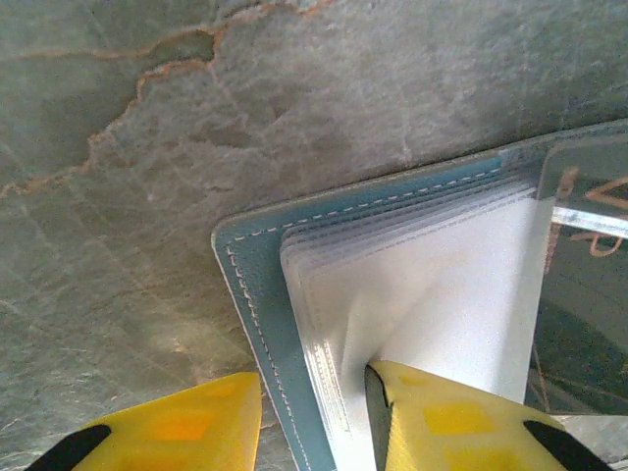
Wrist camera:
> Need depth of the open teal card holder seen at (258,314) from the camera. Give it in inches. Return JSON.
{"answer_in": 3.3}
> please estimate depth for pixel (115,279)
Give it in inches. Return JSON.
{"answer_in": 2.9}
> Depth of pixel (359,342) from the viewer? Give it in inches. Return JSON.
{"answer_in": 3.4}
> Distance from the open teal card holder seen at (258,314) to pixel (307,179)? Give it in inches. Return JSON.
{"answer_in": 1.3}
